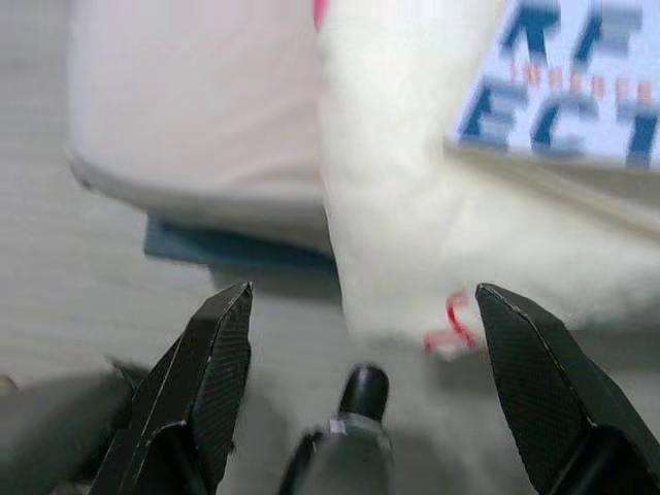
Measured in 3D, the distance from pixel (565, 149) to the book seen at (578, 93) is 2.7 cm.
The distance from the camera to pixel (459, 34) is 20.1 cm.
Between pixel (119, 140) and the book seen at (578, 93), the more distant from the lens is pixel (119, 140).
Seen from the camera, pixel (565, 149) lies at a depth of 16.9 cm.
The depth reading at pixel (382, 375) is 56.7 cm.
